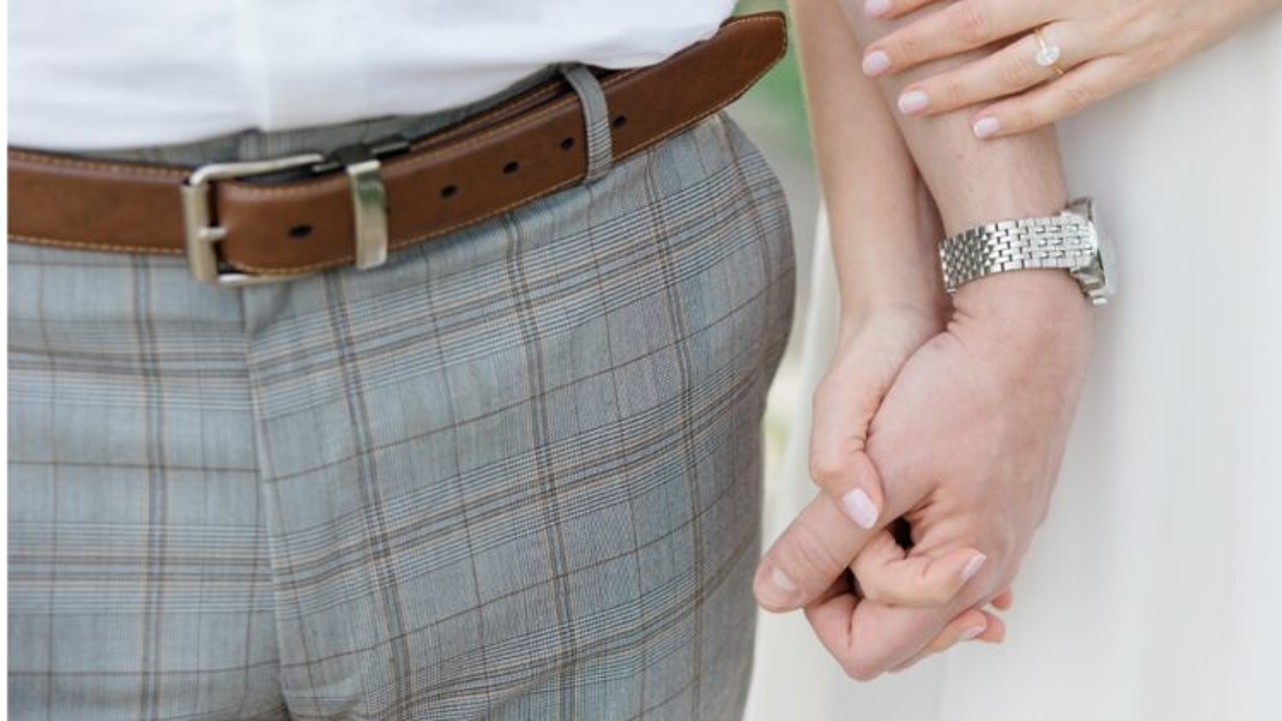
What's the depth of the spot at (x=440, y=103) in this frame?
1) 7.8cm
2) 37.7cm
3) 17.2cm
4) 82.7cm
4

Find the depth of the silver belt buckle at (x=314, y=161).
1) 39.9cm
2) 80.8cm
2

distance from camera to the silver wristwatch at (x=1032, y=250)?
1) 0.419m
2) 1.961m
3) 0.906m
3

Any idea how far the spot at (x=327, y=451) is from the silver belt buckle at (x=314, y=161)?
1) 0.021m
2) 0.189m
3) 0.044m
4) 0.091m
4

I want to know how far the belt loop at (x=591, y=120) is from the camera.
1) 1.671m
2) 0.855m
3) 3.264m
2

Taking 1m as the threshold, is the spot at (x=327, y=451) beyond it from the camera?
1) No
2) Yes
1

